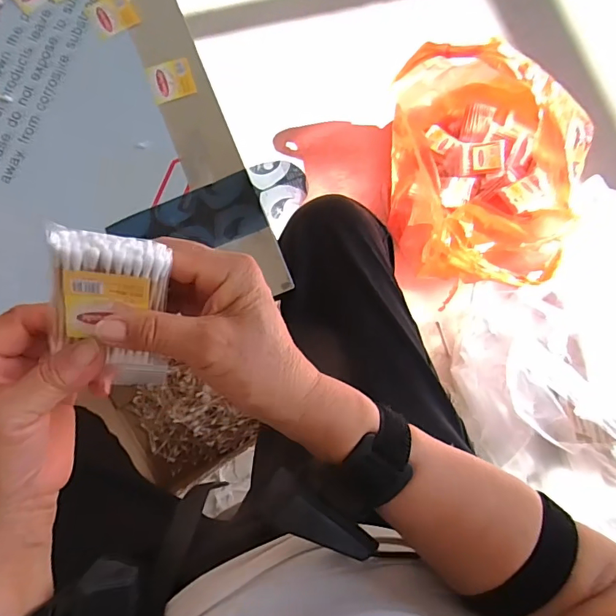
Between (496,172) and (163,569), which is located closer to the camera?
(163,569)

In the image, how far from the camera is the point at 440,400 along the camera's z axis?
391mm

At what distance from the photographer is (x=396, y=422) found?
26.1 cm

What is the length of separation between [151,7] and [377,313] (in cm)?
37.5

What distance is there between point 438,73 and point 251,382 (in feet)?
2.535

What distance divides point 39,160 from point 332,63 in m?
0.677

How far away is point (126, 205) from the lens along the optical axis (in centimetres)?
43.9

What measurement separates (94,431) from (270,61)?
0.773 meters

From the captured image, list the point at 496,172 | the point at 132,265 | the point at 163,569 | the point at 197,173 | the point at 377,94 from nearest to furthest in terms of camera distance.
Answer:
the point at 132,265 → the point at 163,569 → the point at 197,173 → the point at 496,172 → the point at 377,94

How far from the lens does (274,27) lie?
937mm

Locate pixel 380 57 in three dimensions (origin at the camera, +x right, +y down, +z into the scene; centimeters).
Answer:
(14.8, -51.5, 93.6)

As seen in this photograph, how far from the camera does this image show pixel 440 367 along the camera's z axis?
889 millimetres

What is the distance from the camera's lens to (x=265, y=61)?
927mm

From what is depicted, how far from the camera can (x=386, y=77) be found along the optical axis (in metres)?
0.924

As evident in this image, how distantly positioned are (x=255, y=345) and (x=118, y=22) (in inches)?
16.00

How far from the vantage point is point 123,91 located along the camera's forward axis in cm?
44.7

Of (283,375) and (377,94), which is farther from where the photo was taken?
(377,94)

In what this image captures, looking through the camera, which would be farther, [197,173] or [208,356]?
[197,173]

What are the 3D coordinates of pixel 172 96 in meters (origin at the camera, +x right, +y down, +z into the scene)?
(-0.133, -0.208, 0.447)

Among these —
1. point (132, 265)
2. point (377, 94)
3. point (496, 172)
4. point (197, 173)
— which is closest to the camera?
point (132, 265)

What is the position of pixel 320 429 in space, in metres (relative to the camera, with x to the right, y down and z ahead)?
(0.007, 0.065, 0.246)

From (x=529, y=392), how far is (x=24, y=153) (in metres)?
0.697

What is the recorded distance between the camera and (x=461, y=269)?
0.678 m
